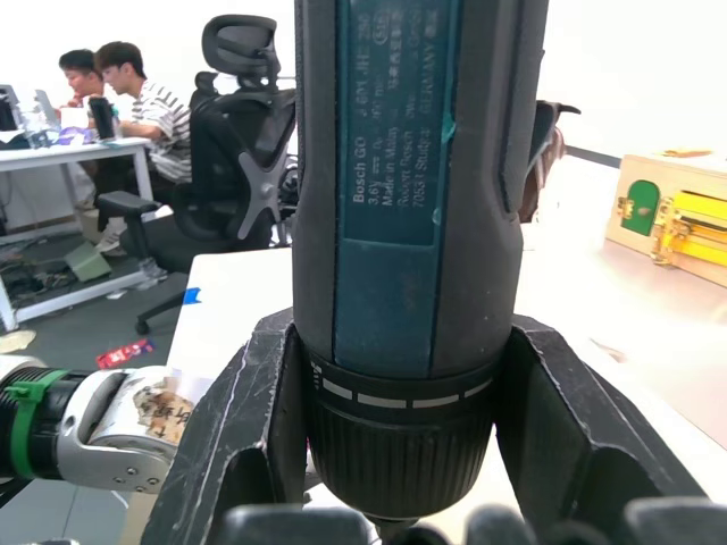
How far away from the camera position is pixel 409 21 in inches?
2.20

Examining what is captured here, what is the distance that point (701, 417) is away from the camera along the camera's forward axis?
13.43 inches

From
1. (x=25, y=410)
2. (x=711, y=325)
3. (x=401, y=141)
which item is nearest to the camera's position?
(x=401, y=141)

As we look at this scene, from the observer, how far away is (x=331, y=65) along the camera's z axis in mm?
59

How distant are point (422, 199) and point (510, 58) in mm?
22

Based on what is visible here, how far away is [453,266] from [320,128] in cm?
2.6

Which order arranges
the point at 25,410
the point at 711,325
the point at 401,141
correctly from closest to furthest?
the point at 401,141
the point at 25,410
the point at 711,325

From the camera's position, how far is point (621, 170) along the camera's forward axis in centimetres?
64.8

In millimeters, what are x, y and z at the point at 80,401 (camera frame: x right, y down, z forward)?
(-141, 65, 218)

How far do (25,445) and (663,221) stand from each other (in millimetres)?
683

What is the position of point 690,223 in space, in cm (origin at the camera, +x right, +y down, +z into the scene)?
(40.1, -5.7, 55.5)

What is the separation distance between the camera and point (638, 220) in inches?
24.65

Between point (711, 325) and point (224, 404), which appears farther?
point (711, 325)

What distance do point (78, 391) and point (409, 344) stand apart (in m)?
0.223

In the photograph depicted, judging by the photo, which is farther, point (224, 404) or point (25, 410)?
point (25, 410)

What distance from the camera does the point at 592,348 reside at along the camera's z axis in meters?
0.428

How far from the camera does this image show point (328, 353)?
0.070 metres

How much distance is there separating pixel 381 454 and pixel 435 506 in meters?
0.017

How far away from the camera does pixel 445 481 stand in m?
0.079

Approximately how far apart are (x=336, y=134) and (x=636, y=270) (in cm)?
63.1

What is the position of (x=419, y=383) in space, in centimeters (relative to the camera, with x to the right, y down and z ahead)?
(0.8, 1.7, 6.8)

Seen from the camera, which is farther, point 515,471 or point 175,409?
point 175,409

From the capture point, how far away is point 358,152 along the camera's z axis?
6.0 cm
